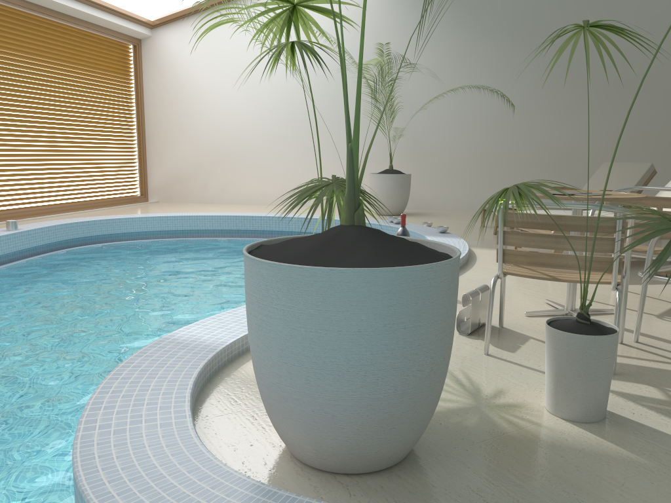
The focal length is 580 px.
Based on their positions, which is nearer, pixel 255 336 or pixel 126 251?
pixel 255 336

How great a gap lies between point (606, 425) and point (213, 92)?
32.0 feet

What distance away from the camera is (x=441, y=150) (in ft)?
31.9

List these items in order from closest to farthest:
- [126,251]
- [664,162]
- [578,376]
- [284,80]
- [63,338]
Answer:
[578,376], [63,338], [126,251], [664,162], [284,80]

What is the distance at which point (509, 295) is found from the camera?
393 centimetres

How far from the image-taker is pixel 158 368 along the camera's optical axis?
2.32m

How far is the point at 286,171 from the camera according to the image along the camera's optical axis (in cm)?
1047

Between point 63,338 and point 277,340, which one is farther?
point 63,338

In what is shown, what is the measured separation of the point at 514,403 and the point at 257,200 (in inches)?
349

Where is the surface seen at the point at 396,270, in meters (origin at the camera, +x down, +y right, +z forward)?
(0.05, 0.15, 1.48)

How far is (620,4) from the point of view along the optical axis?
8.75 meters

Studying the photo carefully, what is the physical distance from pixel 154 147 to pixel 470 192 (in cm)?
594

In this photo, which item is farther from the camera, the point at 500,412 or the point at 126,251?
the point at 126,251

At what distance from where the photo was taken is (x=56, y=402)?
2794 millimetres

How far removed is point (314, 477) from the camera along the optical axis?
1690 millimetres

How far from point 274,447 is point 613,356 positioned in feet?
3.96

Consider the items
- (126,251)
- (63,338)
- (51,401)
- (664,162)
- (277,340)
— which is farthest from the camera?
(664,162)

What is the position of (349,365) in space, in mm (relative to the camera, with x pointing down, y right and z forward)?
(299, 37, 1518)

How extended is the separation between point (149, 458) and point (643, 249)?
3246mm

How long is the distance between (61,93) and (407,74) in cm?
558

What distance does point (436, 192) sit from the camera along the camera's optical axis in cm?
987

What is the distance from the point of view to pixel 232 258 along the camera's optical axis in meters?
6.69

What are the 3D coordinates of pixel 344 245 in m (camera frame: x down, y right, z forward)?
(-0.02, 0.03, 1.68)
